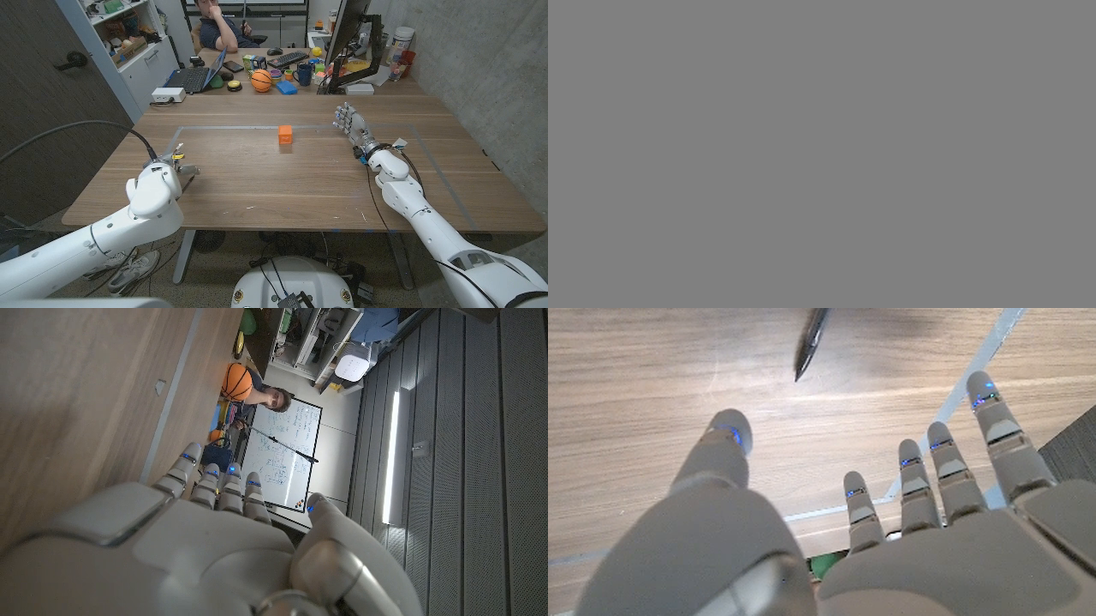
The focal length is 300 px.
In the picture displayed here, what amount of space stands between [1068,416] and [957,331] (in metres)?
0.262

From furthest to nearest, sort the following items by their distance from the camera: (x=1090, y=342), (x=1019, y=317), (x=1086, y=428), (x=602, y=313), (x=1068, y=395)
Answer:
(x=1086, y=428) > (x=1068, y=395) > (x=1090, y=342) > (x=1019, y=317) > (x=602, y=313)

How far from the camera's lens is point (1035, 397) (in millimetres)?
292

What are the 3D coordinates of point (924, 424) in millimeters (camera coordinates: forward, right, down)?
(293, 105, -35)

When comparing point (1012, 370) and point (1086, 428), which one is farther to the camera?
point (1086, 428)

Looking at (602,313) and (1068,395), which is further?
(1068,395)

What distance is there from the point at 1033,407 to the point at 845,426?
217 millimetres

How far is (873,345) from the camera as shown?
19.6 cm

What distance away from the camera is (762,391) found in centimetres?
21.4

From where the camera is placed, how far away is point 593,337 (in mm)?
162

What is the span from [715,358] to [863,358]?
94mm

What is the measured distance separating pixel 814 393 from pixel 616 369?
0.391 ft

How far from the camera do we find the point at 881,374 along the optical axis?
22.1cm

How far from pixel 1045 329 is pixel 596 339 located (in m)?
0.291

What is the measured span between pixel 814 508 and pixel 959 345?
28.3 cm

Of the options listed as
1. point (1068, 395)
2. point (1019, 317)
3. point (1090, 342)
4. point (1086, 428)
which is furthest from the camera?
point (1086, 428)

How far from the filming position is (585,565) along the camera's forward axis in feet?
1.406

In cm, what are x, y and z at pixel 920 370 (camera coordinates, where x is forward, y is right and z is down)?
(22.4, 7.8, -6.5)

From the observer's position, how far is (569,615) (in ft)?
2.491

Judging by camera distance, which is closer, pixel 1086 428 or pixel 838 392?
pixel 838 392

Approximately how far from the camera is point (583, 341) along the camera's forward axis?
16.3cm

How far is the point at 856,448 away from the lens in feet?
1.005

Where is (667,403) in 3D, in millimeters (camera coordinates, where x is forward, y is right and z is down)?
(209, -101, -36)
